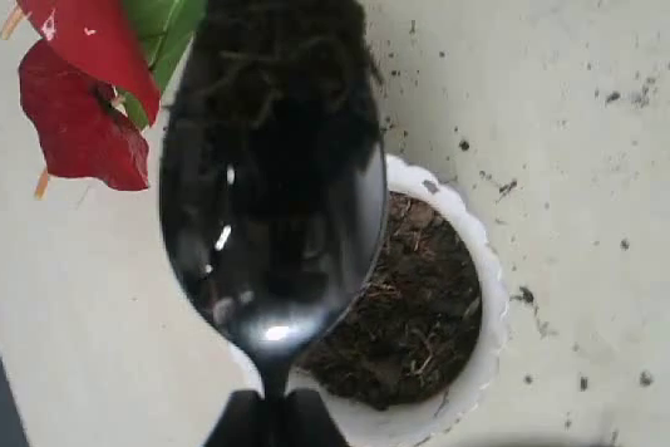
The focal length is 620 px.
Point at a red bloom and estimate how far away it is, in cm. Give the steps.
Position in the image: (90, 141)
Edges: (30, 49), (117, 189)
Span in the image = sqrt((117 - 30)^2 + (189 - 49)^2) = 165 px
Physical span: about 7.7 cm
Distance = focal length * physical span / span in the image = 620 * 7.7 / 165 = 28.9 cm
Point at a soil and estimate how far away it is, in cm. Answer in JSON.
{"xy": [407, 338], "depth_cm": 26.5}
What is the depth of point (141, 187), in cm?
32.5
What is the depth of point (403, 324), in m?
0.27
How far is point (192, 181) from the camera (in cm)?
10.4
